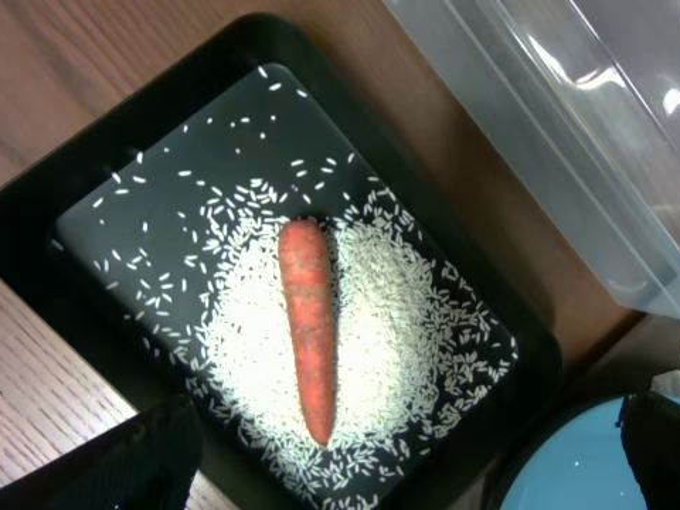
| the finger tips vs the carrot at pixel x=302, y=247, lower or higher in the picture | lower |
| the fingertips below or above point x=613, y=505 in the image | above |
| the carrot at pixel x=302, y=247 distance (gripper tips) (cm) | 17.2 |
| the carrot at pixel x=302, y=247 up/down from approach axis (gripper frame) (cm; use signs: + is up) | -3.5 |
